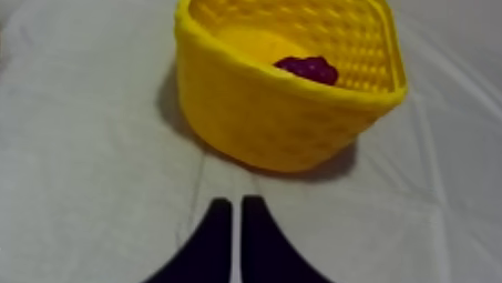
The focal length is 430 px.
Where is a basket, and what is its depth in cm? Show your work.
Location: (256, 124)
Edges: (176, 8), (386, 114)
Size in pixels = √((386 - 176)² + (114 - 8)²) = 235 px
Actual size ≈ 16.1 cm
Depth = focal length × actual size / size in pixels = 430 × 16.1 / 235 = 29.5 cm
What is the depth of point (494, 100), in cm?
55.7
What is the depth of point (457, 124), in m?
0.48
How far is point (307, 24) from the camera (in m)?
0.47
